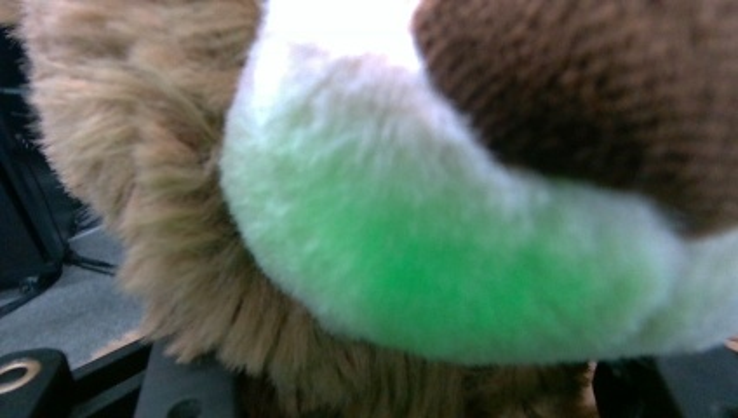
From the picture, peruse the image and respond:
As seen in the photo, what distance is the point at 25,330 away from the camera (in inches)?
48.26

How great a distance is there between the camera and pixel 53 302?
133.3cm

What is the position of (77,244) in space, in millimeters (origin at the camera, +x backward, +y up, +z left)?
(-1624, -161, 1261)

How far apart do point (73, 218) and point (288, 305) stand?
2122 millimetres

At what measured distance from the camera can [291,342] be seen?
64mm

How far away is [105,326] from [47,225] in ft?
1.532

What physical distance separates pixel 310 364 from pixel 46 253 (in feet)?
5.820

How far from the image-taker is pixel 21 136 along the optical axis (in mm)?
1249

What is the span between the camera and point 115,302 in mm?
1347

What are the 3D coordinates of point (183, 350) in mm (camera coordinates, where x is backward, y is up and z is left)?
(-65, -25, 32)

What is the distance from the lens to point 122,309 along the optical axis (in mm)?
1322

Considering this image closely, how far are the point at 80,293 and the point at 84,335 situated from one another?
22.4 centimetres

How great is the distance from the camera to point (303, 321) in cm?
6.4

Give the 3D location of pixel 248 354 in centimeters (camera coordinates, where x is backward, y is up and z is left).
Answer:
(-6.4, -2.5, 2.0)

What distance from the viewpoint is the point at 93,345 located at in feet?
3.894

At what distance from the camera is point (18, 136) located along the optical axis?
1.241 m
